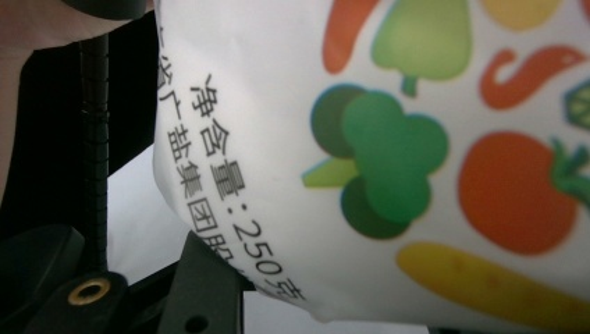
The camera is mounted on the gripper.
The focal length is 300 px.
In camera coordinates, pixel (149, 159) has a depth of 331 millimeters.
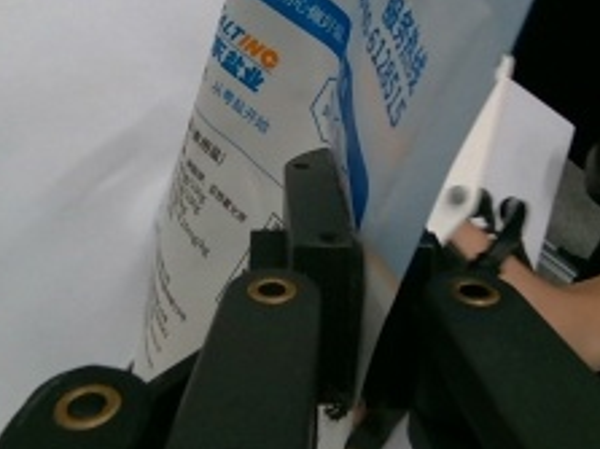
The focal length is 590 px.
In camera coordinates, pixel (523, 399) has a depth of 58 millimeters.
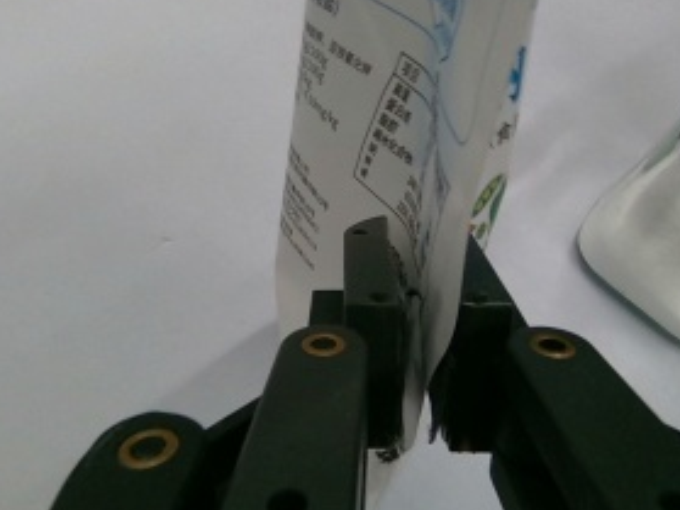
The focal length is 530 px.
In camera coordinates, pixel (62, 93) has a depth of 212 millimeters.
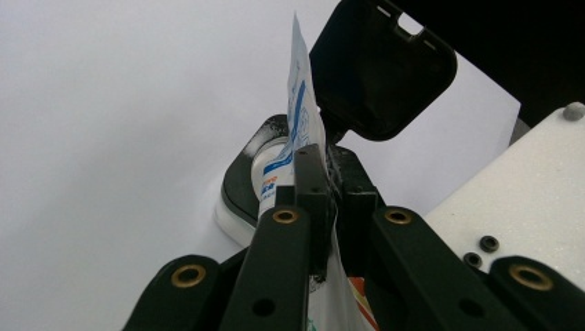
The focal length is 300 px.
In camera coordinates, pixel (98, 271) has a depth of 201 millimeters.
